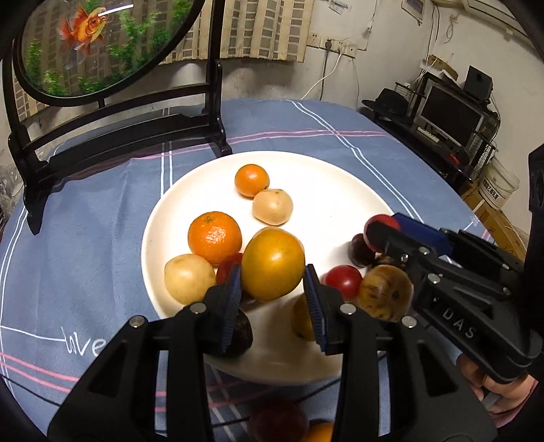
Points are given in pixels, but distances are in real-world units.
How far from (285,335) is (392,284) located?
0.288ft

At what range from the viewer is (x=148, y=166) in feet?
0.88

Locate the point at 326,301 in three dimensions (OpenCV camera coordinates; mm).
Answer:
(24, 38, 84)

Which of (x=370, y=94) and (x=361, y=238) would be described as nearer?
(x=361, y=238)

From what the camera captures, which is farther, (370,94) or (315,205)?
(370,94)

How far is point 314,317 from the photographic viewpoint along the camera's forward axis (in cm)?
8.5

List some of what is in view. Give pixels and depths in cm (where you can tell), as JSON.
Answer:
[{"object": "brown spotted fruit", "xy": [386, 292], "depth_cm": 12.5}, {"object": "red fruit", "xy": [228, 267]}, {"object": "small orange", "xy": [251, 180], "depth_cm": 22.1}, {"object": "dark plum-like fruit", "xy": [361, 249], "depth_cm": 18.0}, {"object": "yellow-orange fruit", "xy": [273, 263], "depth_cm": 10.3}, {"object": "pale potato-like fruit", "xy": [189, 279], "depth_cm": 12.9}]

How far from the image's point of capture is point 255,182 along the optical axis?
0.22 metres

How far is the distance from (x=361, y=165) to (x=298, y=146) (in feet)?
0.36

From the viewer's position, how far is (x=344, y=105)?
3.532 feet

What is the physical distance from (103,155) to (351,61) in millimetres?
1236

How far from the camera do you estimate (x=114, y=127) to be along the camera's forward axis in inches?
13.29

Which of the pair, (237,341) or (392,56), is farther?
(392,56)

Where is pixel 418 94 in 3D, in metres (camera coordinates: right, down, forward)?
(0.953, -0.787, 0.932)

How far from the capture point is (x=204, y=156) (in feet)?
0.98

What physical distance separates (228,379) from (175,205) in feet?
0.54

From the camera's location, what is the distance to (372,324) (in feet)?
0.21

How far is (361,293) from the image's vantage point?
0.443ft
